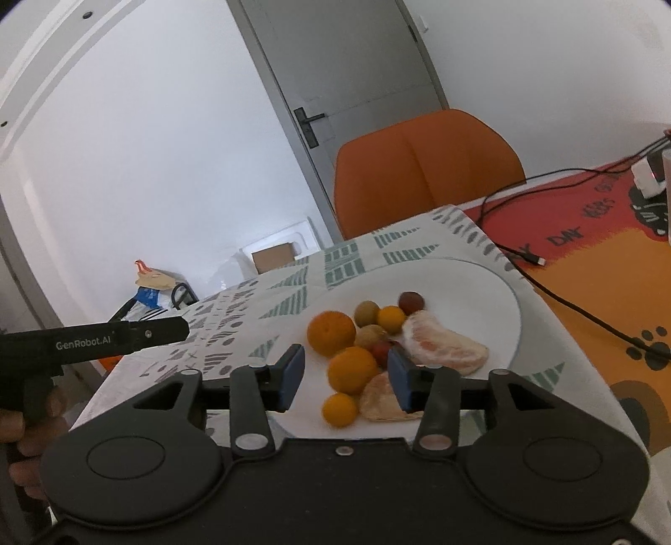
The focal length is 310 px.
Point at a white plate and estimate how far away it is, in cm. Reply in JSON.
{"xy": [472, 301], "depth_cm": 24.3}
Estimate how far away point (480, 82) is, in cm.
102.2
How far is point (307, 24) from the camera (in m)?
1.267
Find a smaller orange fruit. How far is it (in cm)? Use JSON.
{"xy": [339, 409], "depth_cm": 20.1}
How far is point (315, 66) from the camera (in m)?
1.382
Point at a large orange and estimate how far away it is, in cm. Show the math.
Position in the image: (331, 332)
Edges: (309, 343), (352, 321)
Size in the image = √((352 − 309)² + (343 − 321)²) = 48 px
Physical size ≈ 4.3 cm
Distance = focal length × physical size ÷ size in the image = 310 × 4.3 ÷ 48 = 27.8 cm
